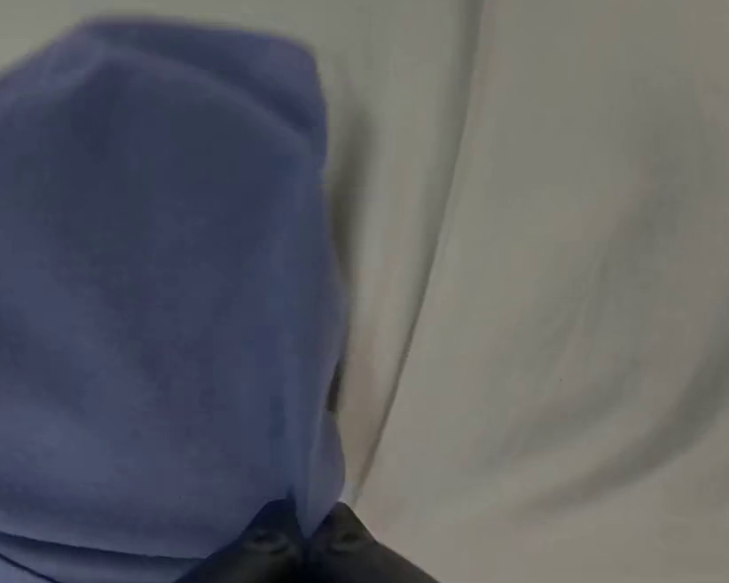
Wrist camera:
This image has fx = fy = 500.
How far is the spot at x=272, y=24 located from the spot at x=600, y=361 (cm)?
14.3
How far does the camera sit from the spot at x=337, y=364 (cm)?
12.4
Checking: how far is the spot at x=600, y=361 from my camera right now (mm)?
132
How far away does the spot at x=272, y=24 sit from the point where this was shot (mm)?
148
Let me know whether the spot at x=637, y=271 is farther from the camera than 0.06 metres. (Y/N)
Y
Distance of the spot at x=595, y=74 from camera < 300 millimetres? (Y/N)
Y
